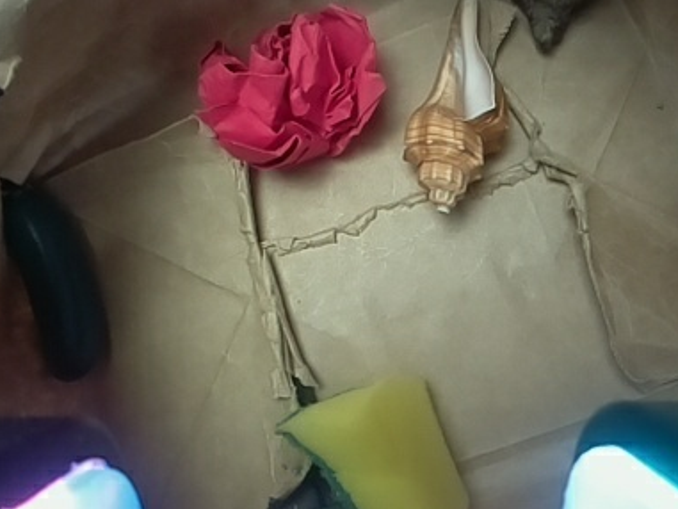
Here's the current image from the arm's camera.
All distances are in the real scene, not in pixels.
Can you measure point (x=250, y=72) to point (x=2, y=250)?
4.5 inches
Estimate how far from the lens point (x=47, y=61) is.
7.1 inches
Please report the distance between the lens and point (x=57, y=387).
8.5 inches
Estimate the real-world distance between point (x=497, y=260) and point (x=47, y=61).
6.4 inches
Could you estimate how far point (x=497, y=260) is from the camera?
8.1 inches
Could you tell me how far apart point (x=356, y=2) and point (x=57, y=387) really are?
7.1 inches
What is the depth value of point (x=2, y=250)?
8.2 inches
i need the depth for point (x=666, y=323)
7.7 inches
